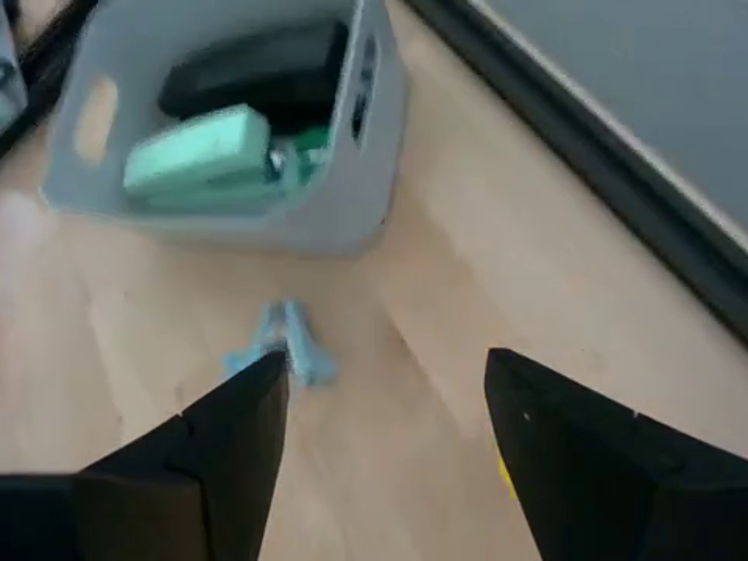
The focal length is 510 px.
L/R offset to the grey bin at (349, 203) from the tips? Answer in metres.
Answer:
0.005 m left.
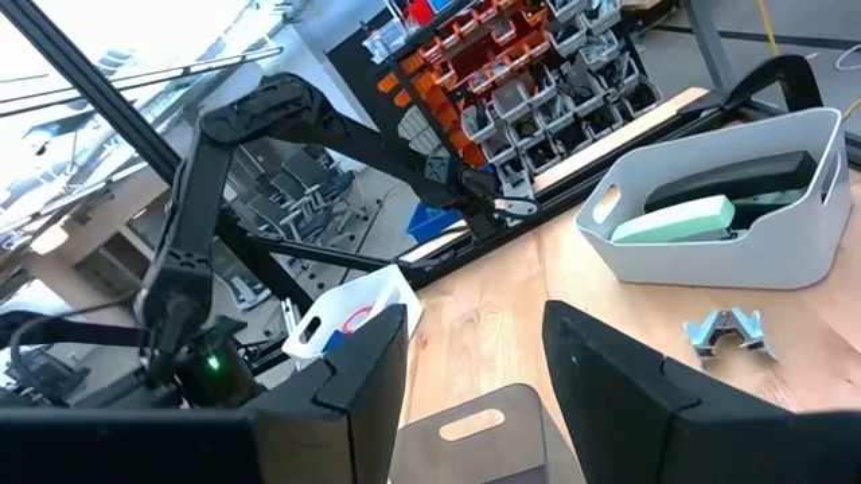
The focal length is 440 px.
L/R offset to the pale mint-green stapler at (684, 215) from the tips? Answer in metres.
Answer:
0.219 m right.
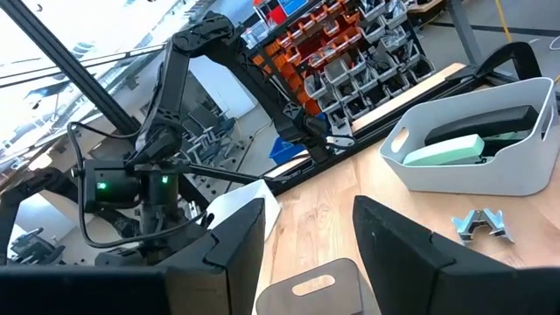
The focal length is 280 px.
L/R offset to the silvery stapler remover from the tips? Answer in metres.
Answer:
0.217 m right.
